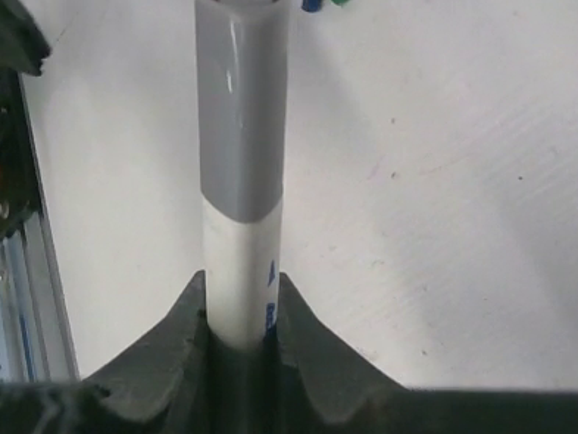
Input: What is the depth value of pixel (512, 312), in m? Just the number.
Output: 0.220
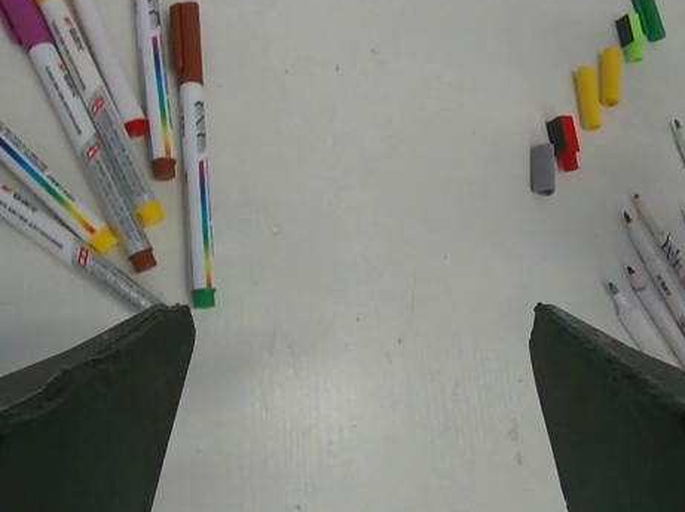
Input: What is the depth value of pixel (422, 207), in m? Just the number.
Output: 0.308
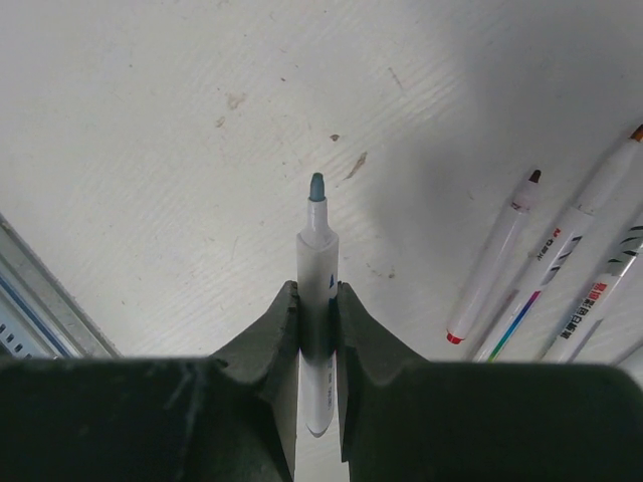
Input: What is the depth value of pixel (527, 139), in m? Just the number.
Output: 0.154
